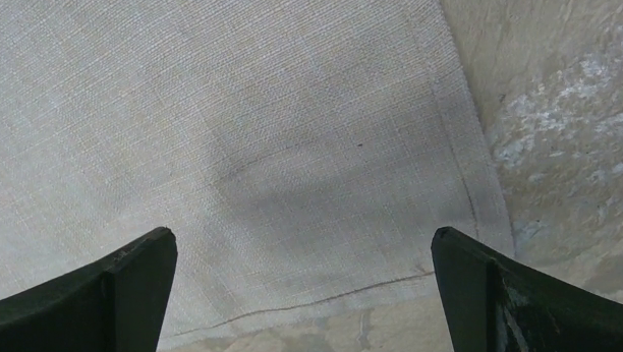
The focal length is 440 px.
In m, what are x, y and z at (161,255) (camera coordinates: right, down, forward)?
(-0.046, 0.024, 0.134)

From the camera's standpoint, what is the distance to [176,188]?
0.575 ft

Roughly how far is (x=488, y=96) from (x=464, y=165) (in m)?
0.02

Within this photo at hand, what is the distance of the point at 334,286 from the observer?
18.3 cm

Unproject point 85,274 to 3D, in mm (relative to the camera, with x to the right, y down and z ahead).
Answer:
(-52, 23, 100)

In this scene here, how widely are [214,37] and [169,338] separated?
0.490ft

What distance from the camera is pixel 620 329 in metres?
0.07

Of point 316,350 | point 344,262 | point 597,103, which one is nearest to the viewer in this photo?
point 597,103

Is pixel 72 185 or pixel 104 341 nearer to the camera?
pixel 104 341

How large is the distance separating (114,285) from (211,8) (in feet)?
0.29

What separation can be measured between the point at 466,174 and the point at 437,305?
0.06 meters

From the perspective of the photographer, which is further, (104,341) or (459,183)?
(459,183)

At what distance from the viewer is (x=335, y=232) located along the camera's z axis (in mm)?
171

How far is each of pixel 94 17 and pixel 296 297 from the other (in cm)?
13.2

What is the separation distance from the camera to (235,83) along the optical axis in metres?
0.15

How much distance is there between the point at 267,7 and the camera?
13.9 centimetres

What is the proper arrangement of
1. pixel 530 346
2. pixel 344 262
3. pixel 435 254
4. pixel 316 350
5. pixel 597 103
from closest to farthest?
1. pixel 530 346
2. pixel 597 103
3. pixel 435 254
4. pixel 344 262
5. pixel 316 350

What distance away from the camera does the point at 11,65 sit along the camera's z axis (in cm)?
16.4

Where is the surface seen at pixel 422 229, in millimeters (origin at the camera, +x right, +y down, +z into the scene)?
(41, 20, 164)

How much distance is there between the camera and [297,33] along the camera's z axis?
5.54 inches

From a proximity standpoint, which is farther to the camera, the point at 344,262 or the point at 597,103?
the point at 344,262

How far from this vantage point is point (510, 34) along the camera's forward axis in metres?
0.13

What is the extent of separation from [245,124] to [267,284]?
72mm
